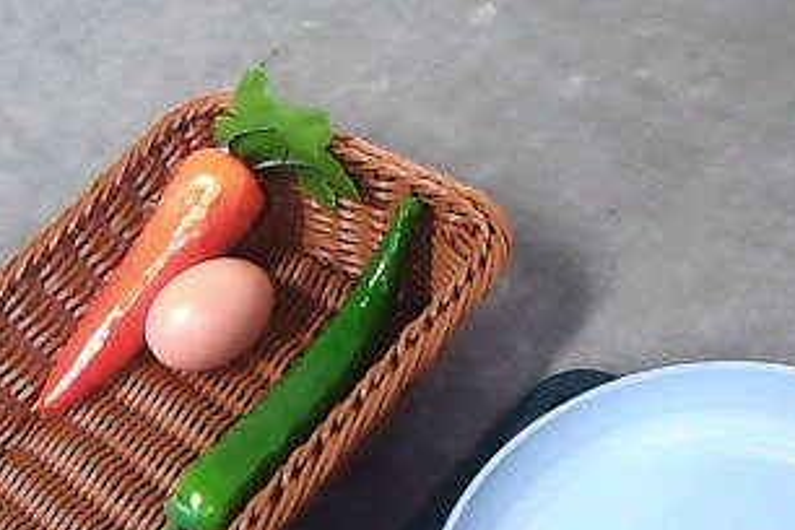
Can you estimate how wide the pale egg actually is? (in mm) 59
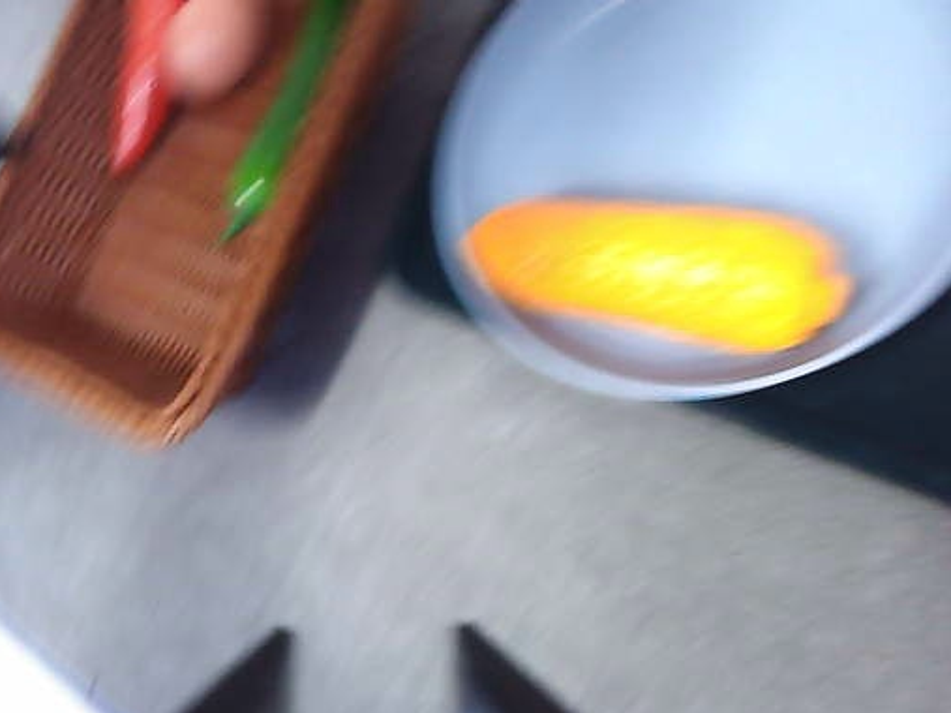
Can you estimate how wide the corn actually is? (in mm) 43
